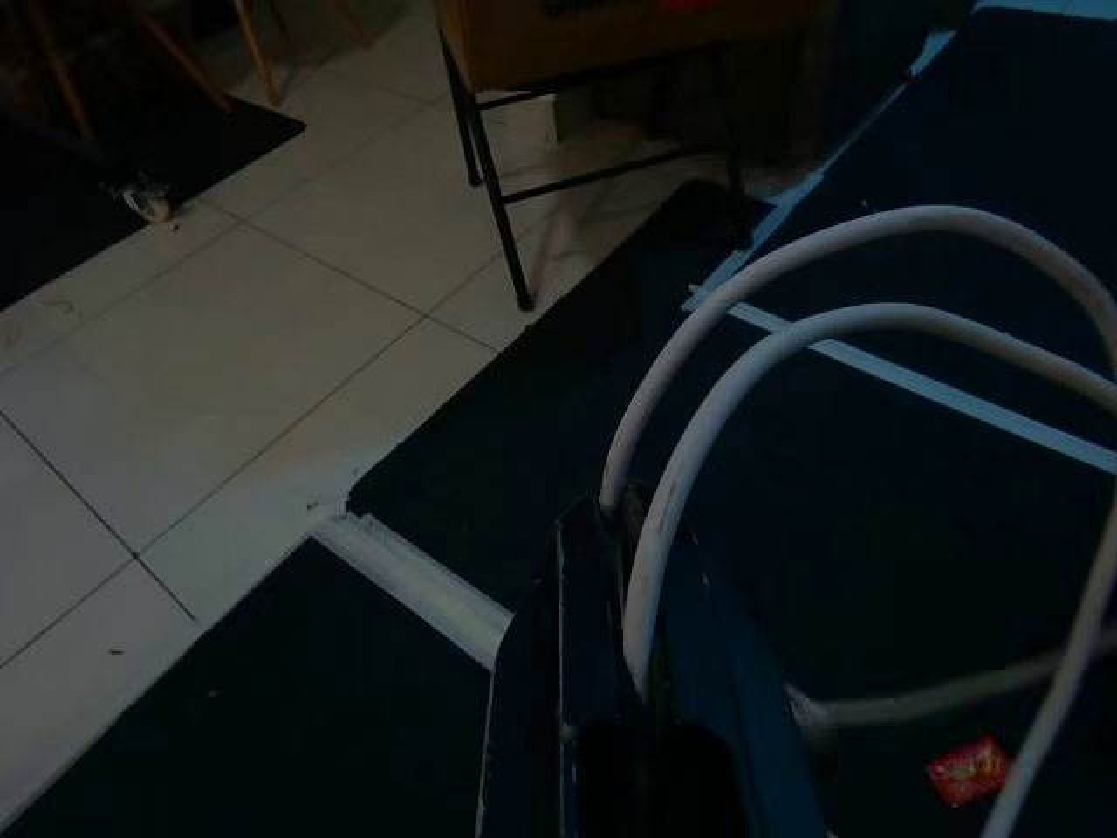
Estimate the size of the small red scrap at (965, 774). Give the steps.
Real size ≈ 6.8 cm
Opposite edges: (937, 789), (1005, 755)
Size in pixels = √((1005 − 937)² + (789 − 755)²) = 76 px
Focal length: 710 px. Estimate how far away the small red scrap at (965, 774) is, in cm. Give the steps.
Depth = focal length × real size / size in pixels = 710 × 6.8 / 76 = 63.5 cm
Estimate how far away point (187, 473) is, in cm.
104.6
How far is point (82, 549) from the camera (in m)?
0.981
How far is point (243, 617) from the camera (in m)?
0.883
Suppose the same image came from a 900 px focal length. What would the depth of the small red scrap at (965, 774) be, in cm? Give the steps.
Depth = focal length × real size / size in pixels = 900 × 6.8 / 76 = 80.5 cm
